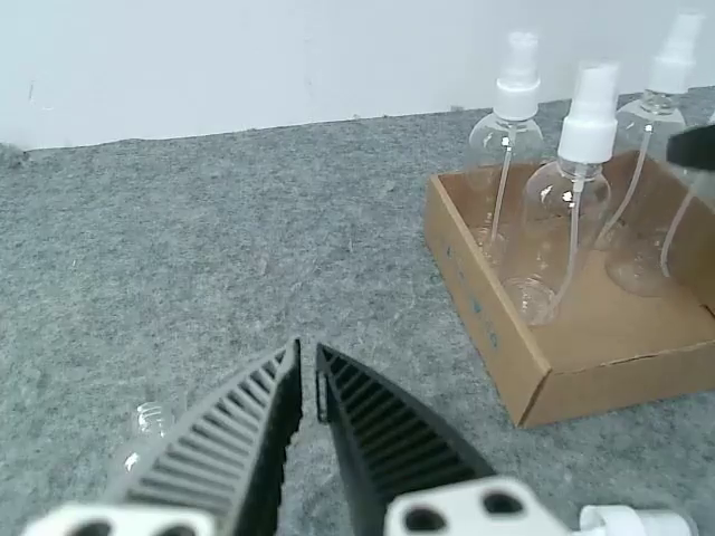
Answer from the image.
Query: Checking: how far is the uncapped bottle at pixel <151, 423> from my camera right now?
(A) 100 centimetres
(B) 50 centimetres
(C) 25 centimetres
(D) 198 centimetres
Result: (C)
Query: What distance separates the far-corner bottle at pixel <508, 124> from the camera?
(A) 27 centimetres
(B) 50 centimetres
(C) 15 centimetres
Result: (A)
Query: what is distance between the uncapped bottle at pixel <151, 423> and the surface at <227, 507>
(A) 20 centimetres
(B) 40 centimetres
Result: (A)
